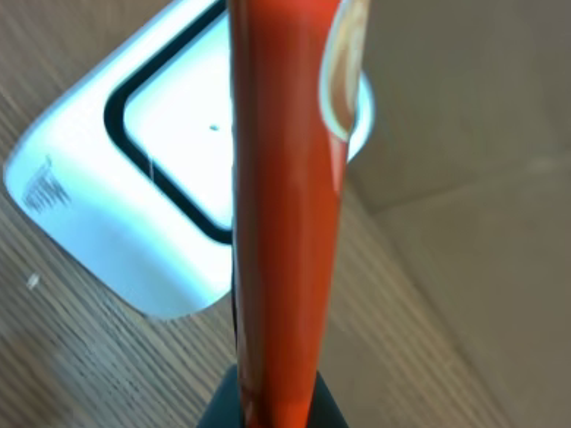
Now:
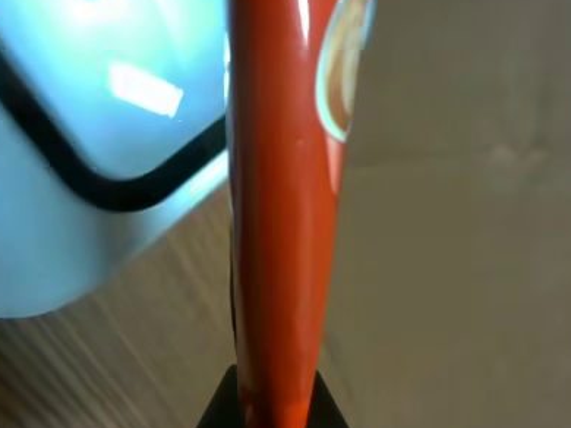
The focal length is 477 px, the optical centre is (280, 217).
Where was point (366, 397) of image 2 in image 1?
[509, 407]
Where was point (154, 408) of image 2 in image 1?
hidden
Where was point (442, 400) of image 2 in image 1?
out of view
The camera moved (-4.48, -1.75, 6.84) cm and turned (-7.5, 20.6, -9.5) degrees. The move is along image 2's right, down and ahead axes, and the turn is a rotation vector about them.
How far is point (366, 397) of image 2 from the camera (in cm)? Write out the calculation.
In image 1: (509, 407)
Lens distortion: small
With the camera's turn undone = (509, 407) rotated by (7.5, -20.6, 9.5) degrees = (293, 342)
Disparity in x = 293 − 366 = -73 px
Pixels from centre = 293 − 280 = 13 px
Depth = (focal length × move right − pixels from centre × move ahead) ÷ disparity = (477 × (-4.48) − 13 × 6.84) ÷ (-73) = (-2136.96 − 88.92) ÷ (-73) = -2225.88 ÷ (-73) = 30.5 cm
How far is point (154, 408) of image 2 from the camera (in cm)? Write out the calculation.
In image 1: hidden, so can't triangulate
Depth by eye ≈ 17.0 cm
